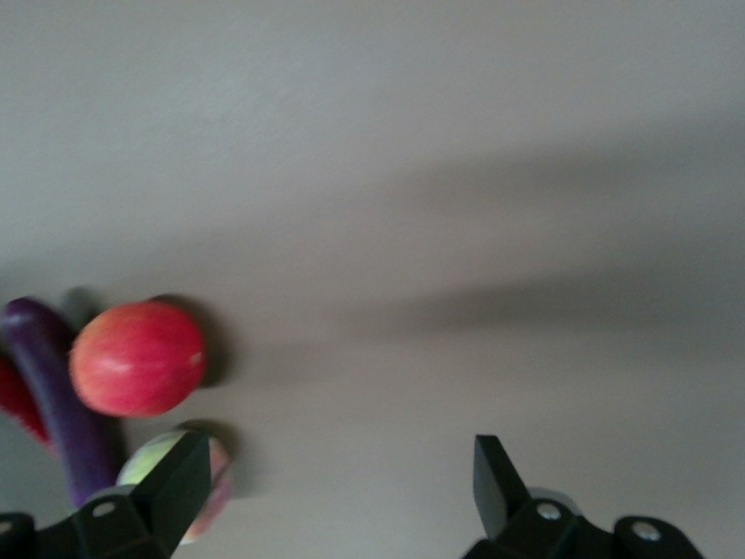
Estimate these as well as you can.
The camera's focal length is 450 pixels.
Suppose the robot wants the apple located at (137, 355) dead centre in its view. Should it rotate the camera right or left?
Left

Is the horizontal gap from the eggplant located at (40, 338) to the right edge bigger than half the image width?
Yes

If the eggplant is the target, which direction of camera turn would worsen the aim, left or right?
Right

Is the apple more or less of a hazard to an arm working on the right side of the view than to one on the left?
Less

